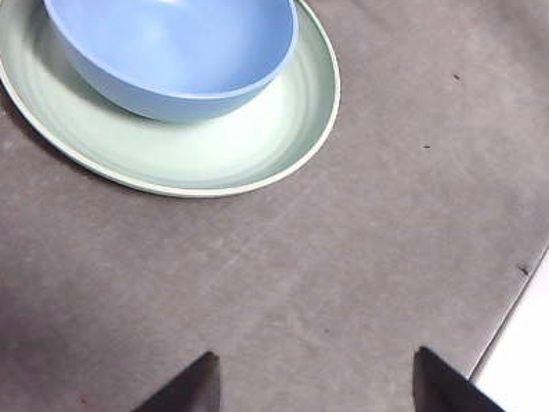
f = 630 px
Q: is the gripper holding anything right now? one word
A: No
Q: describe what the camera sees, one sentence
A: A blue bowl sits on a pale green plate on a grey surface, with two dark gripper fingers at the bottom edge and a white area in the lower right corner.
Q: Tell which is farther away: the spot at pixel (259, 329) or the worktop at (419, 191).
A: The worktop at (419, 191)
Q: What's the length of the vector from the spot at pixel (188, 0) to the spot at pixel (198, 72)?
A: 5 cm
Q: What's the as-the-crow-flies distance from the spot at pixel (73, 43) to the spot at pixel (119, 179)?
A: 7 cm
Q: I'd like to know the distance between the bowl at (163, 2) and the worktop at (419, 191).
A: 21 cm
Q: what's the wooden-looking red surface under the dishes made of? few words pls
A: It's not red, it's grey; material unclear.
